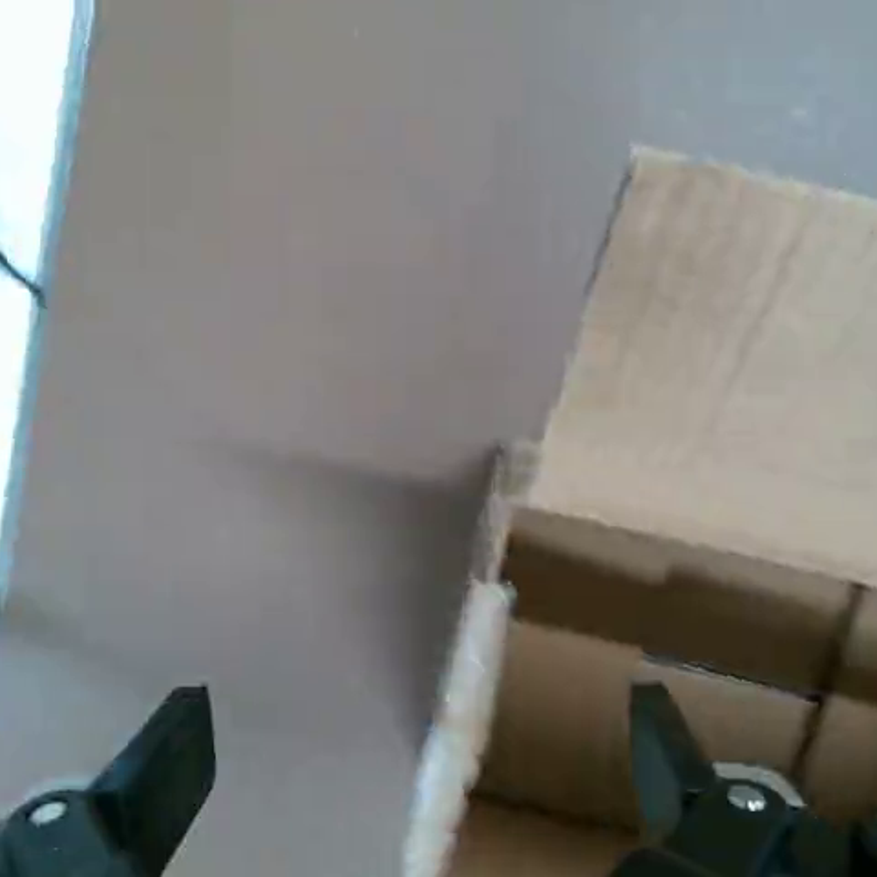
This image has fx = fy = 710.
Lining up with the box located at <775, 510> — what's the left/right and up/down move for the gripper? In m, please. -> 0.11 right / 0.02 up
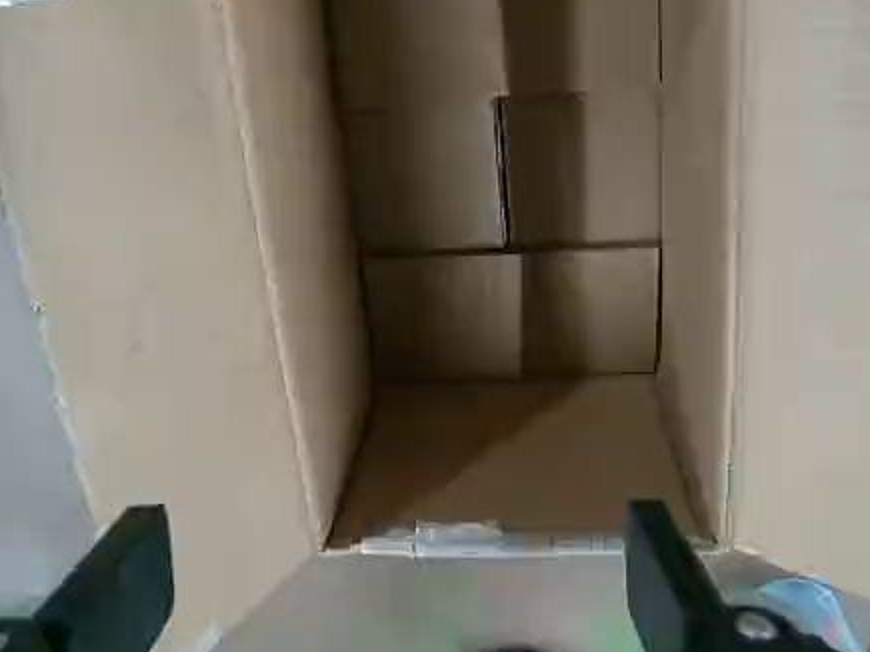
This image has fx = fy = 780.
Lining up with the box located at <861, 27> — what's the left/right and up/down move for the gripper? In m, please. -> 0.17 right / 0.12 up
